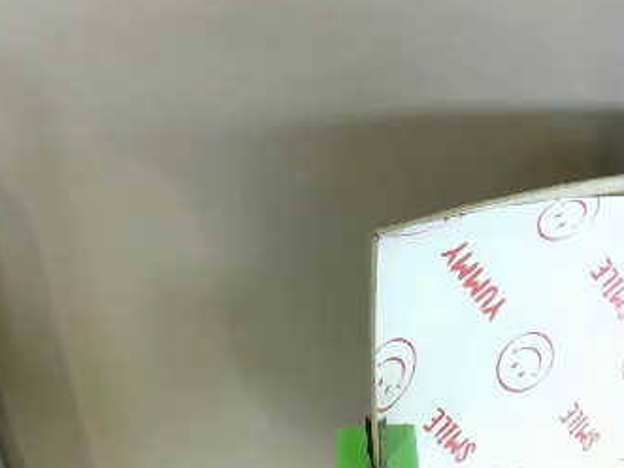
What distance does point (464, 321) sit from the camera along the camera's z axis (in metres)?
0.151

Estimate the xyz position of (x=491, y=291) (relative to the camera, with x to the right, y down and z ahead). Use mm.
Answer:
(40, 13, 150)

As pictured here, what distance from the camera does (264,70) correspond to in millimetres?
184

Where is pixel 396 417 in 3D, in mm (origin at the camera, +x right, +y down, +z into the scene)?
(19, 42, 153)

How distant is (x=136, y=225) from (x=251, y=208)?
0.035 meters

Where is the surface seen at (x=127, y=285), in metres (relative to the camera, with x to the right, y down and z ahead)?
(-0.057, 0.015, 0.203)

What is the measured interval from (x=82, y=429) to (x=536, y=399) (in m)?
0.149

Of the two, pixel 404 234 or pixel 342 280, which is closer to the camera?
pixel 404 234

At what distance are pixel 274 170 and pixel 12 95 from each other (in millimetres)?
82

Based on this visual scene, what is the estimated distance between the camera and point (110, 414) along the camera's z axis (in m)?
0.216

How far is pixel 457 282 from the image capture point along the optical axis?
147 mm

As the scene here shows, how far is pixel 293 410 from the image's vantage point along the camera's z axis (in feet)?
0.705

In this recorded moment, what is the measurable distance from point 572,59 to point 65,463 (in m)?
0.213

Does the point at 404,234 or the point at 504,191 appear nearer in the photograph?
the point at 404,234

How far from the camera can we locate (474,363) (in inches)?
6.10

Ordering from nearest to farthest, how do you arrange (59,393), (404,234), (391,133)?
1. (404,234)
2. (391,133)
3. (59,393)

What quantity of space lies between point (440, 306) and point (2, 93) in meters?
0.139

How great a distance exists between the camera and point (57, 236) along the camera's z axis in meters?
0.198

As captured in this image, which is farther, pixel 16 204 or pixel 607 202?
pixel 16 204

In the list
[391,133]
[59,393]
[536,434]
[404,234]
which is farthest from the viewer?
[59,393]

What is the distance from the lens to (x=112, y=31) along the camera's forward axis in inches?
7.13

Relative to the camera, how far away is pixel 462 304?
149 mm
